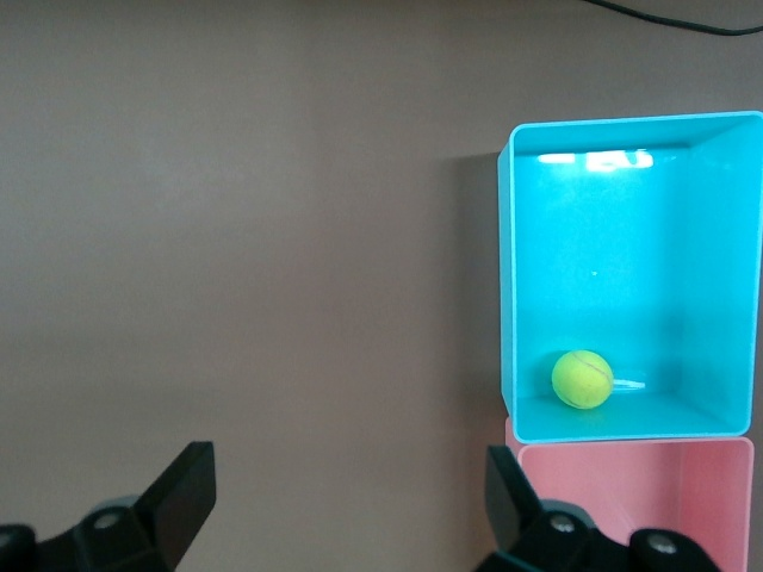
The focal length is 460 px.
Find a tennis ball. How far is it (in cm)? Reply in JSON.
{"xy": [583, 379], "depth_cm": 51.9}
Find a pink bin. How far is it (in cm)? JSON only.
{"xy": [632, 478], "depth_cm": 58.3}
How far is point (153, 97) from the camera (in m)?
0.533
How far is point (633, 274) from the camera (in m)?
0.551
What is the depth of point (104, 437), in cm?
59.7
